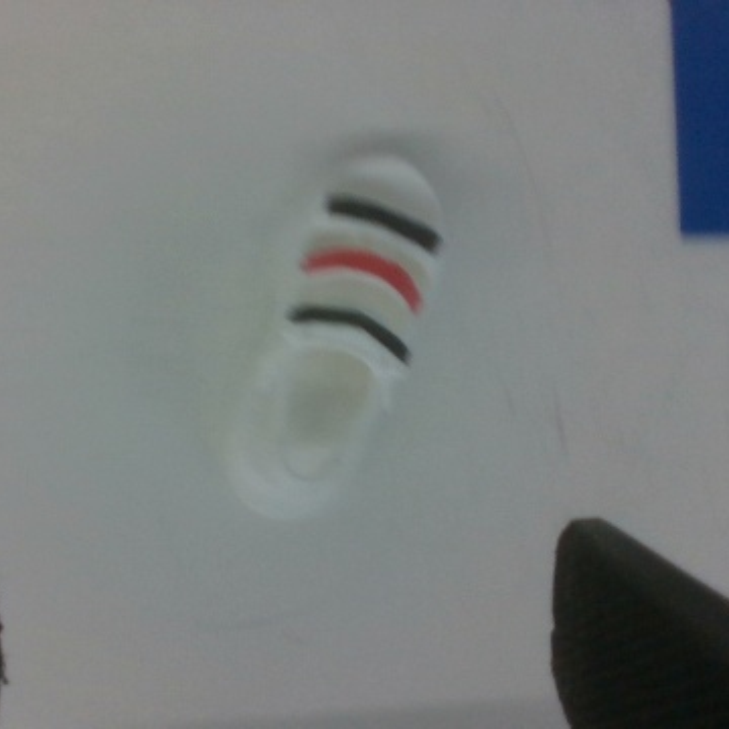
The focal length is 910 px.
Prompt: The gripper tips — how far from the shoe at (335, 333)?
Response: My estimate: 19.3 cm.

